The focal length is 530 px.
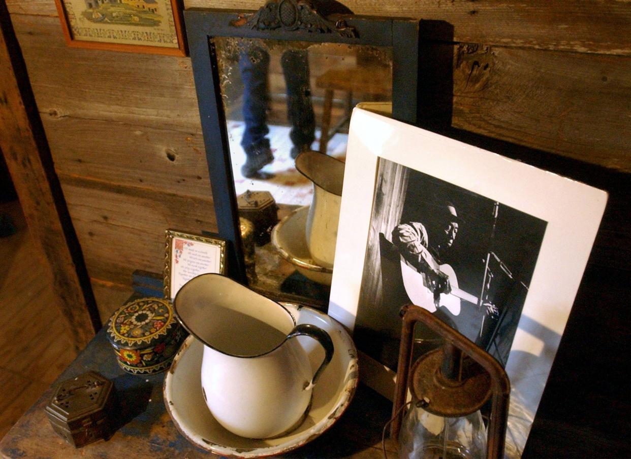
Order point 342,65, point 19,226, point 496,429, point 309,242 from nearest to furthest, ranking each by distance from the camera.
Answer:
point 496,429
point 342,65
point 309,242
point 19,226

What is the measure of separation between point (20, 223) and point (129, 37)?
7.16 ft

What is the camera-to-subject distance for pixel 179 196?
1005 millimetres

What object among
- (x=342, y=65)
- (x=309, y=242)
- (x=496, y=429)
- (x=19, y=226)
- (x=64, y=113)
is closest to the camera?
(x=496, y=429)

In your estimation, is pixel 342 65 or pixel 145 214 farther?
pixel 145 214

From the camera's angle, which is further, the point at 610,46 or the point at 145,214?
the point at 145,214

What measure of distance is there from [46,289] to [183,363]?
5.38 ft

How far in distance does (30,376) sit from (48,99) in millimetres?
1159

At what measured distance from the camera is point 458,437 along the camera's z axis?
667 mm

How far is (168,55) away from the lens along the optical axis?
2.71ft

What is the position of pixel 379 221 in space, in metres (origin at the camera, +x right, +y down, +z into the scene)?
(0.08, -0.01, 0.70)

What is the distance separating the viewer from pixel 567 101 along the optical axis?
63 centimetres

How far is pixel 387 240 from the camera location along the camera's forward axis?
2.30 ft

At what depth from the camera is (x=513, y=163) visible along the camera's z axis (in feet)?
1.81

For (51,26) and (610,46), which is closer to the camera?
(610,46)

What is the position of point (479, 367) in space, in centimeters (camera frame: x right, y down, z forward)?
(18, 15, 56)

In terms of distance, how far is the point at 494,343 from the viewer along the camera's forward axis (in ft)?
2.10

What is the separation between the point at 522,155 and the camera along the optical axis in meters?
0.68

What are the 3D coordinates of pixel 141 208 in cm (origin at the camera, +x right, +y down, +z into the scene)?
(-35, -4, 107)

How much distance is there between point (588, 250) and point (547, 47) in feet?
0.81

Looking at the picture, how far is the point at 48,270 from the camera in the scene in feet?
4.12

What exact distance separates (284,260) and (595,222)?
1.65ft

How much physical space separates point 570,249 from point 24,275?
2277mm
